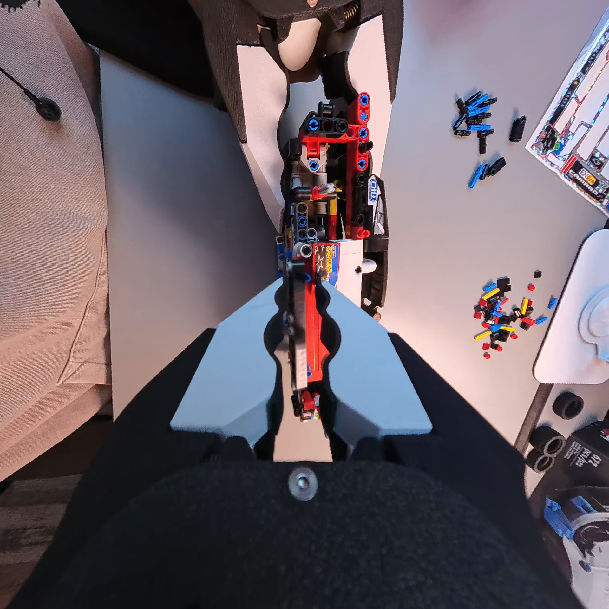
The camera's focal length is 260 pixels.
Can you tell me which is farther away, the spot at (487, 92) or the tyres near (547, 441)?

tyres near (547, 441)

From where the camera sits, does the spot at (249, 356) lie nearer than the spot at (211, 99)? (yes/no)

Yes.

what depth is the spot at (206, 170) at
Use centimeters. Digits only.

23.5

Range to the spot at (237, 425)? Use centimeters. Digits only.

6.4

What's the range from the camera to the spot at (513, 330)? Use centimeters. Digits only.

34.9

Distance between the tyres near (547, 441) and the spot at (513, 330) please
Use centimeters. Digits only.

21.0

Find the real distance, not the image one, between the spot at (530, 120) and the spot at (487, 92). Use centimeters. Digits only.

6.4

